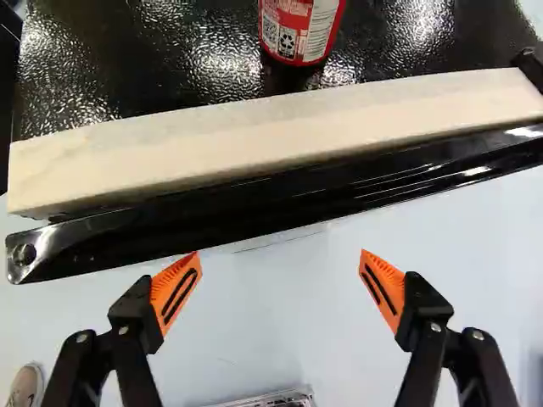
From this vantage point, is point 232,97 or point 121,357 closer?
point 121,357

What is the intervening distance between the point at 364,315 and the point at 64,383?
3.345 ft

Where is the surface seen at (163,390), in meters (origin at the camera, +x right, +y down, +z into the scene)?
(-0.460, 0.709, 0.788)

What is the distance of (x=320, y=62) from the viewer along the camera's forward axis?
15.9cm

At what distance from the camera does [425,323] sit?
0.109m

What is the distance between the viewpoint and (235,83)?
0.153 m

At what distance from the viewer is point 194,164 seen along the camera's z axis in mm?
134

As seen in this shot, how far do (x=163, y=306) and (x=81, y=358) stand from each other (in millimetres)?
42

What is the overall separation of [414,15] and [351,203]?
0.185 m

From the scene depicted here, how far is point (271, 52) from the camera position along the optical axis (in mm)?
151

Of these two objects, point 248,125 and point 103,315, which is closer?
point 248,125

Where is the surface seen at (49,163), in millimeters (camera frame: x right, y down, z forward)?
(-149, -32, 128)

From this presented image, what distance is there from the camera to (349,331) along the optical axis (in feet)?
2.888

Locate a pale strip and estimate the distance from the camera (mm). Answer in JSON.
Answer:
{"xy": [280, 132], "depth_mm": 143}

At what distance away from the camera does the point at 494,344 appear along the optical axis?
0.094 meters

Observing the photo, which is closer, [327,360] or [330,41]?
[330,41]

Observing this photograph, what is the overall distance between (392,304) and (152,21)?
0.902ft

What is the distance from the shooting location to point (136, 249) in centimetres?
14.8

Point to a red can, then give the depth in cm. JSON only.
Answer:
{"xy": [302, 30], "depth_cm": 12.6}
